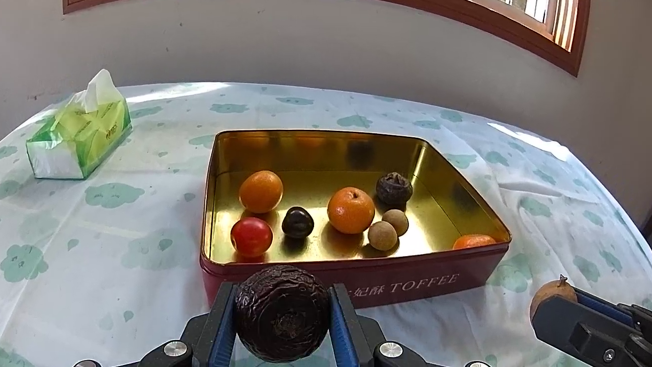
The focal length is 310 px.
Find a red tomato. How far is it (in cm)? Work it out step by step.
Location: (251, 236)
Opposite edges: (230, 237), (272, 237)
Size in the image = 272 - 230 = 42 px
True size ≈ 3.1 cm
Depth = focal length * true size / size in the image = 310 * 3.1 / 42 = 22.9 cm
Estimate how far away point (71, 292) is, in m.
0.18
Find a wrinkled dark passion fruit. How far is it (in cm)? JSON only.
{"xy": [282, 320], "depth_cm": 10.1}
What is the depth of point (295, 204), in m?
0.29
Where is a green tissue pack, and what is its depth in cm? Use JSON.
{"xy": [79, 141], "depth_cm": 27.8}
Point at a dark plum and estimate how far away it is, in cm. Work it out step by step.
Location: (296, 222)
Opposite edges: (292, 239), (304, 208)
Size in the image = sqrt((304 - 292)^2 + (239 - 208)^2) = 33 px
True size ≈ 2.6 cm
Depth = focal length * true size / size in the image = 310 * 2.6 / 33 = 24.4 cm
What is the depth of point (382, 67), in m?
0.65
